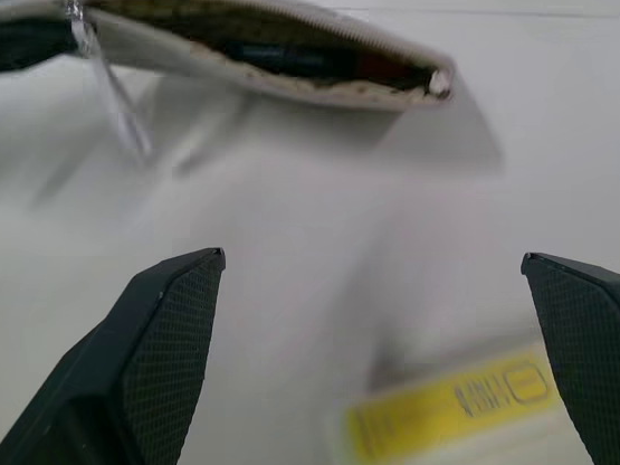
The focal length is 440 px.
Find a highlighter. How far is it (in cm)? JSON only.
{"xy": [450, 409], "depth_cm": 13.7}
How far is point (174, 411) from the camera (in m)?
0.07
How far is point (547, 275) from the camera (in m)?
0.09
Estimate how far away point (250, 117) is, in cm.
25.0
